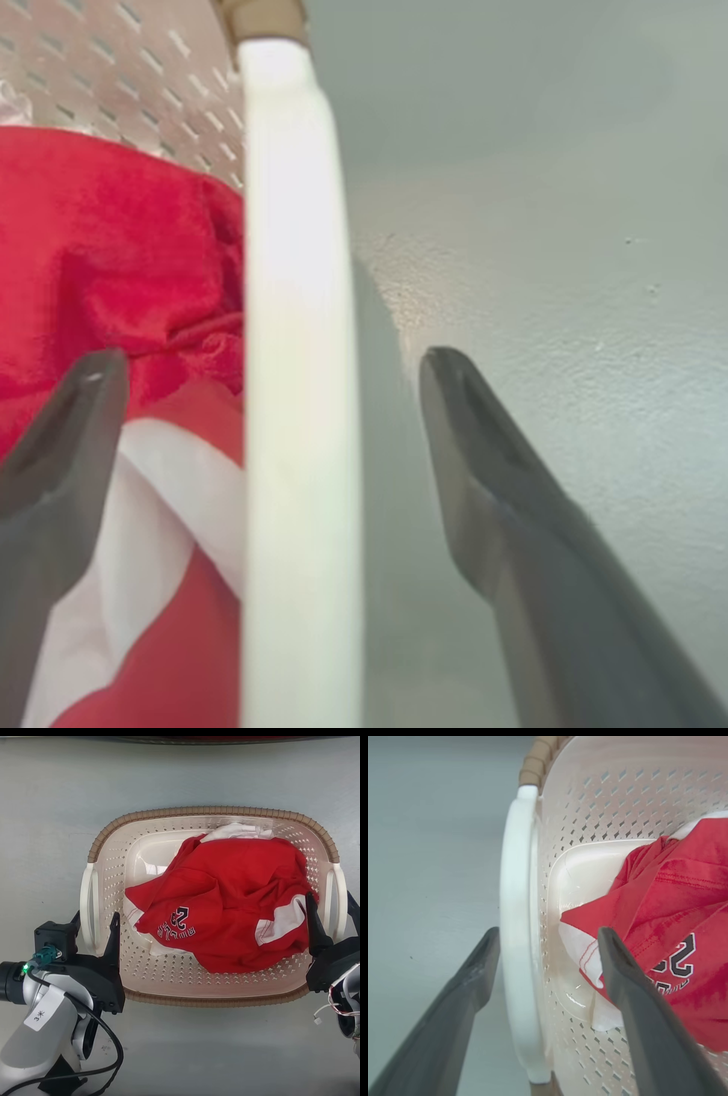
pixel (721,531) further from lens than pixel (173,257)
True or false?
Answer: true
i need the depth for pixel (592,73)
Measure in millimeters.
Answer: approx. 228 mm
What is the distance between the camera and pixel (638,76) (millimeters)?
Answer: approx. 225 mm
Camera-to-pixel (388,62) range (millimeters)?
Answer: approx. 236 mm
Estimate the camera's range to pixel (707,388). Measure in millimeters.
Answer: approx. 211 mm
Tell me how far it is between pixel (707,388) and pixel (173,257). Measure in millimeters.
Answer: approx. 149 mm
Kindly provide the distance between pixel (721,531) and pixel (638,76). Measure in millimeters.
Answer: approx. 131 mm
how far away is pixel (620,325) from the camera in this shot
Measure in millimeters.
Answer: approx. 217 mm
